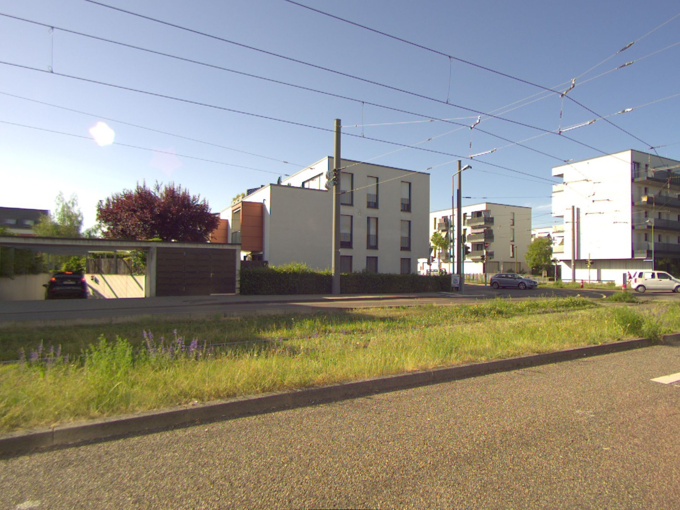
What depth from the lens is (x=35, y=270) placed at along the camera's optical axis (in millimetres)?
27781

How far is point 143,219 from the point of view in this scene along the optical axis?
26.4m

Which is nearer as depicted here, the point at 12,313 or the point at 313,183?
the point at 12,313

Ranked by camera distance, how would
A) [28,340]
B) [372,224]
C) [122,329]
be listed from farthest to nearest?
[372,224], [122,329], [28,340]

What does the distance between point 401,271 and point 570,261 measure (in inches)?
1652

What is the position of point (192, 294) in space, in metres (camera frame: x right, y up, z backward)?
(-6.97, -1.79, -19.86)

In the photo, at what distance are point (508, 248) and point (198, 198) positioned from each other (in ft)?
208

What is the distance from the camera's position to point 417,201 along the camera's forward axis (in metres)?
33.6

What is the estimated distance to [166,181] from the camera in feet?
92.5

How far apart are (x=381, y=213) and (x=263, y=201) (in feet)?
29.6

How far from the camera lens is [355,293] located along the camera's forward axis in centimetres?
2246

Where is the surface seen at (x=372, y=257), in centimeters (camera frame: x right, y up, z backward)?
(241, -16, -3131)

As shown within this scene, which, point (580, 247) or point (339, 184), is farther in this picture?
point (580, 247)

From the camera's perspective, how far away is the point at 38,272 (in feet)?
97.8

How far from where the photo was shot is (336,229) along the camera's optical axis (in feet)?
80.7

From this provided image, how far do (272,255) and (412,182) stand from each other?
13.2 metres

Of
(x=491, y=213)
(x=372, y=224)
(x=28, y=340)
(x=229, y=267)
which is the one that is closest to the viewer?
(x=28, y=340)

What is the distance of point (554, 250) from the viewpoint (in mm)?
61354

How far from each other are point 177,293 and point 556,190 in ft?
190

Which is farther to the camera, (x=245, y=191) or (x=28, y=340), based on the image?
(x=245, y=191)

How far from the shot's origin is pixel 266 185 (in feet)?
89.1

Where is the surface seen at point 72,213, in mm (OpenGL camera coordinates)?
(-32224, 4797, -50822)

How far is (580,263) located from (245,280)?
178ft
